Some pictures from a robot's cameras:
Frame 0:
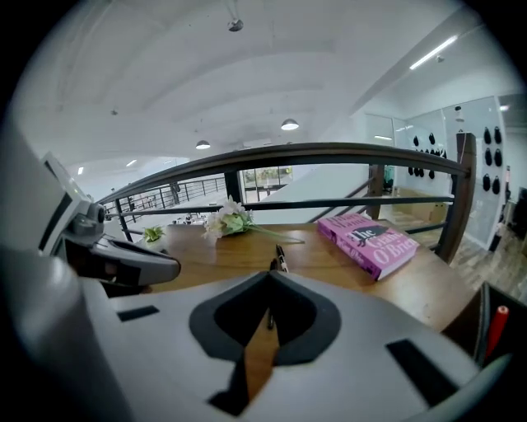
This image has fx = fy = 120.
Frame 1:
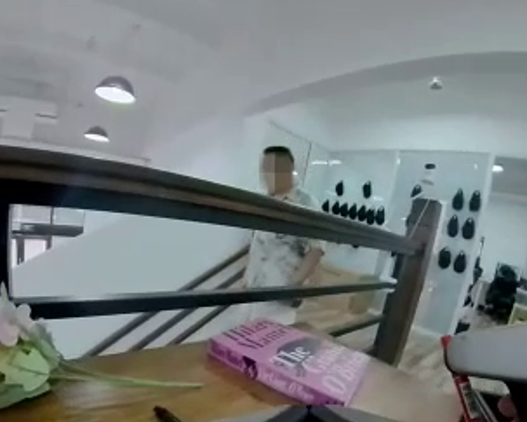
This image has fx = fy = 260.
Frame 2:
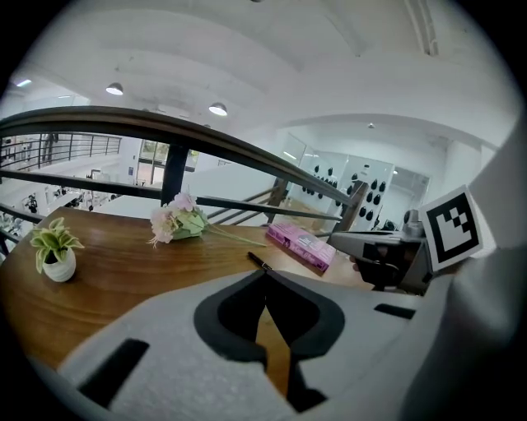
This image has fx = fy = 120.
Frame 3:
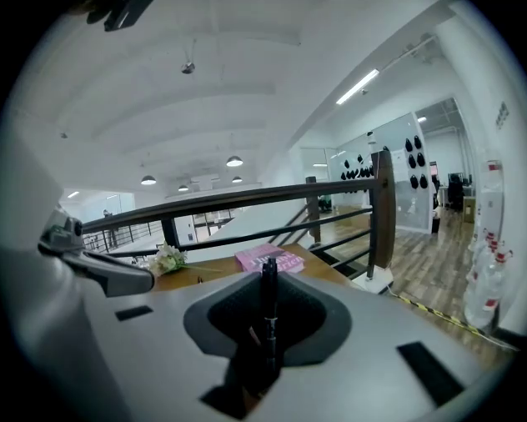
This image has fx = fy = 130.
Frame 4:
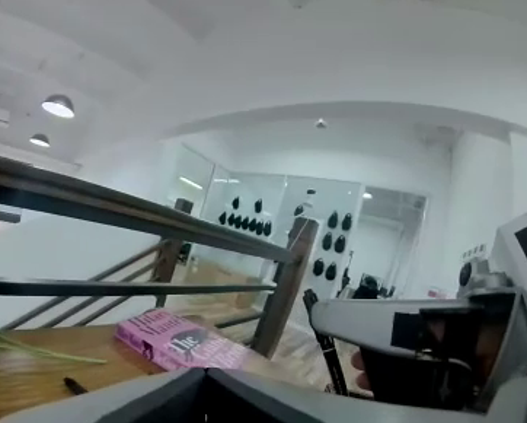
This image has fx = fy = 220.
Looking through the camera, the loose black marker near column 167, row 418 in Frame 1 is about 0.23 m away.
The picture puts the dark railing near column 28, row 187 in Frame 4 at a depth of 0.24 m.
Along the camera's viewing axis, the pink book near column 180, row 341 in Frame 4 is 0.35 m out.
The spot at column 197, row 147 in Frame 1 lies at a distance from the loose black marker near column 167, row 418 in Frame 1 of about 4.09 m.
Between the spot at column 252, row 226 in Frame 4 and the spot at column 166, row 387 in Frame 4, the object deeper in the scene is the spot at column 252, row 226 in Frame 4.
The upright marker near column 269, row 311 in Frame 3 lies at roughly 0.10 m from the camera.
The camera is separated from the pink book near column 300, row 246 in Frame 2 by 0.38 m.
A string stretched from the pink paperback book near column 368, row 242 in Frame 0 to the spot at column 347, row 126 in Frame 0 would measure 3.62 m.
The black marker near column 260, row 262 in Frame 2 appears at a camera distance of 0.29 m.
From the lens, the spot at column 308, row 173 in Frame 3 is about 3.55 m away.
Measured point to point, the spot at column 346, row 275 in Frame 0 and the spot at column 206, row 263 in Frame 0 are 0.31 m apart.
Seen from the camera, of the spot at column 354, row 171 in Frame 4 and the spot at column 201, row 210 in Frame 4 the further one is the spot at column 201, row 210 in Frame 4.
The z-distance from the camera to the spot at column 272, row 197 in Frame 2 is 2.51 m.
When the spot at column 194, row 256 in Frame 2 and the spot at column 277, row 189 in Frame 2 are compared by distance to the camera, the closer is the spot at column 194, row 256 in Frame 2.
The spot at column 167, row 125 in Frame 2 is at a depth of 0.25 m.
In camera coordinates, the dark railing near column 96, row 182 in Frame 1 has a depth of 0.38 m.
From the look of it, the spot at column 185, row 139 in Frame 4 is 3.60 m from the camera.
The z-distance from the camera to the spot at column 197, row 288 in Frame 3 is 0.07 m.
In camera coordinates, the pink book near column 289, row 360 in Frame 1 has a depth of 0.35 m.
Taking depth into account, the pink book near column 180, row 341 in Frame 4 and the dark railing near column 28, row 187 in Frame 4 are 0.41 m apart.
